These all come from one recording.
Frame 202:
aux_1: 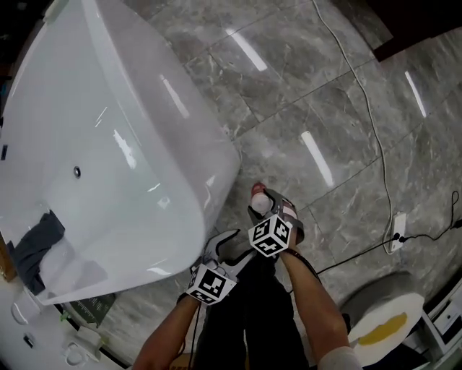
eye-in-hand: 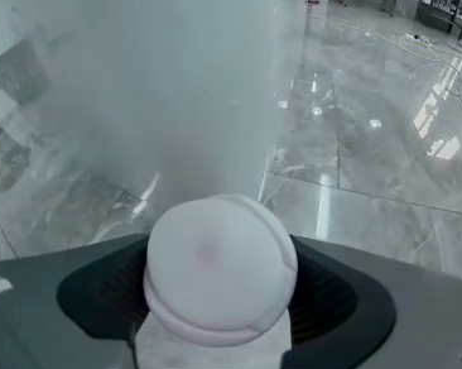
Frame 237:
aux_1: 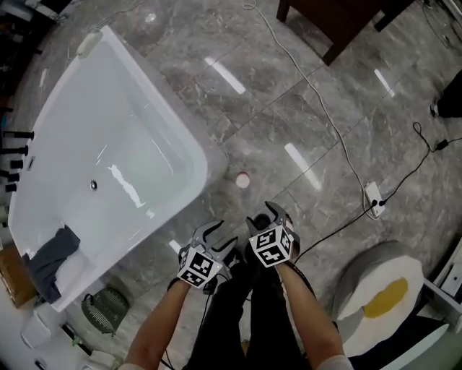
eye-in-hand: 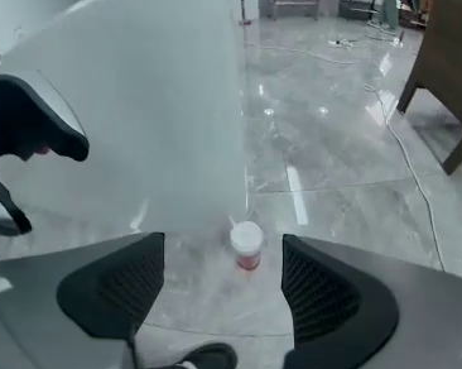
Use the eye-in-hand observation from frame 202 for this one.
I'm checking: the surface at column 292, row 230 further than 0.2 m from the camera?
yes

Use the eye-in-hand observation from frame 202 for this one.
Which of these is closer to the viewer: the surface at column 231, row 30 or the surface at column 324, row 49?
I'd say the surface at column 231, row 30.

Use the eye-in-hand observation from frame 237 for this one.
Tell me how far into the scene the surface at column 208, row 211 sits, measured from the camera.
Its depth is about 0.468 m.

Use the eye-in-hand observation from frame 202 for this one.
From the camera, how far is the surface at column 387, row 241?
I'd estimate 0.276 m.

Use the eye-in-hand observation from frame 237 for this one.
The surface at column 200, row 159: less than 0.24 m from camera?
no

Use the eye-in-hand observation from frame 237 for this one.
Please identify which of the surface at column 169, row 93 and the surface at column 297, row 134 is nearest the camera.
It looks like the surface at column 169, row 93 is nearer.

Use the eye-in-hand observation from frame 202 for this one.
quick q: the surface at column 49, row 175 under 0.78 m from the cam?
yes

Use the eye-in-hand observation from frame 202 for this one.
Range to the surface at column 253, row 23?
I'd estimate 0.096 m.

